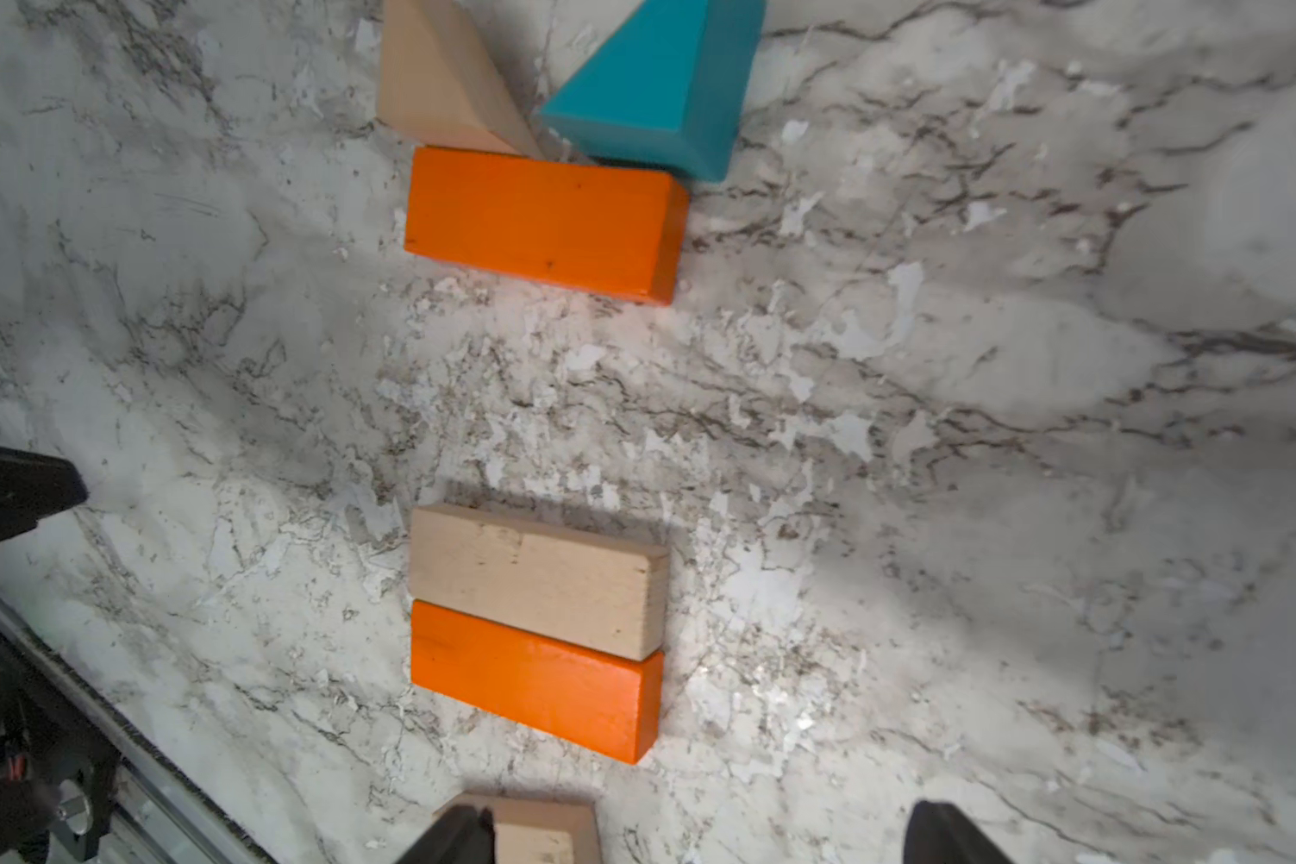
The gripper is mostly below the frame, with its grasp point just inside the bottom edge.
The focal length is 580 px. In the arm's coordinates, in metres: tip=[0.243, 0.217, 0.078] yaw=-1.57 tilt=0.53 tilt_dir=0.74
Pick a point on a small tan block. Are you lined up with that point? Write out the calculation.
Small tan block: at (551, 861)
Going straight down, the gripper lands at: (783, 688)
Offset right in the picture: about -0.070 m
Offset up in the picture: about -0.059 m
Picture right, in the arm's axes = (cos(yaw), sin(yaw)) = (cos(-1.57), sin(-1.57)) = (0.001, -1.000)
Picture up, in the arm's axes = (-sin(yaw), cos(yaw)) = (1.000, 0.001)
Move = offset right * picture right + offset up * picture up = -0.070 * (0.001, -1.000) + (-0.059) * (1.000, 0.001) = (-0.059, 0.070) m
Target = tip + move = (0.243, 0.217) + (-0.059, 0.070) = (0.184, 0.287) m
Length of the move = sqrt((-0.059)^2 + 0.070^2) = 0.092 m
Lined up (within 0.02 m)? 0.092 >= 0.02, so no
